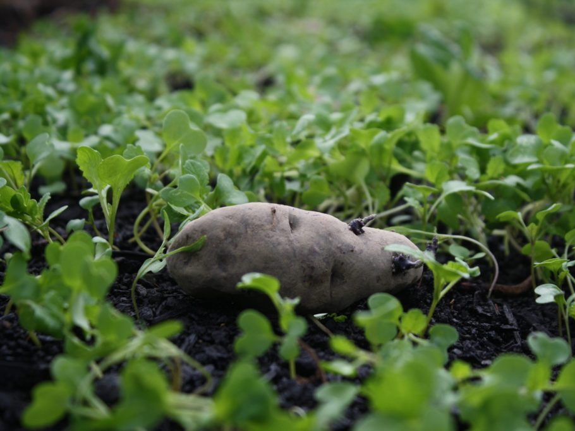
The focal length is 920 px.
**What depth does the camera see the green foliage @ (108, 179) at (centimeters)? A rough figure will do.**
approximately 38 cm

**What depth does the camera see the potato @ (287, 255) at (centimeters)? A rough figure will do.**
approximately 36 cm

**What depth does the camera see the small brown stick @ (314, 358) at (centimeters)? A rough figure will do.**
approximately 34 cm

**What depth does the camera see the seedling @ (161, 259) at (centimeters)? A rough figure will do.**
approximately 37 cm

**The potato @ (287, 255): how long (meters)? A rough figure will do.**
approximately 0.10 m

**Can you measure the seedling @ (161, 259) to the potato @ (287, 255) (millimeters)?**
approximately 53 mm

